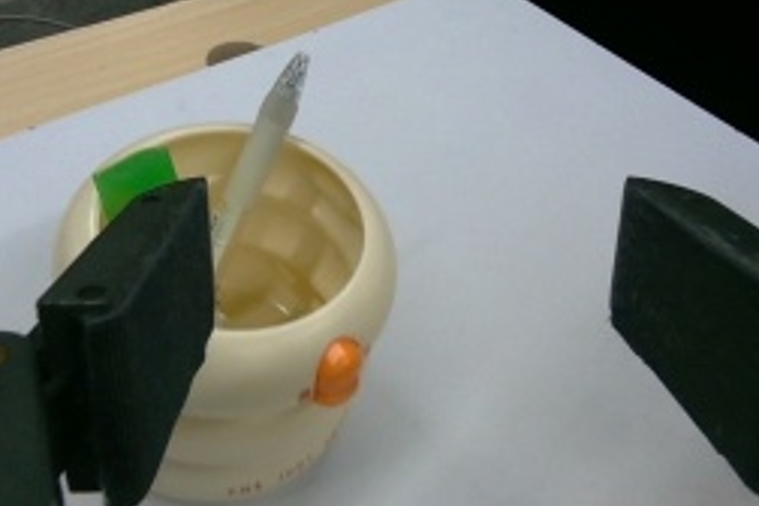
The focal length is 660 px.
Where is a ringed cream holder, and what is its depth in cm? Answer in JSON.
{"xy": [305, 284], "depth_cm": 24.0}
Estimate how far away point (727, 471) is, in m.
0.28
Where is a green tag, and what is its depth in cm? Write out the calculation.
Pixel: (143, 170)
Endpoints: (100, 199), (171, 154)
Span in the image = sqrt((171 - 100)**2 + (199 - 154)**2) = 84 px
Physical span ~ 2.5 cm
Distance from the camera = focal length * physical span / span in the image = 660 * 2.5 / 84 = 19.6 cm
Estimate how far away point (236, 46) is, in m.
0.46
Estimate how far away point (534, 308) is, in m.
0.32
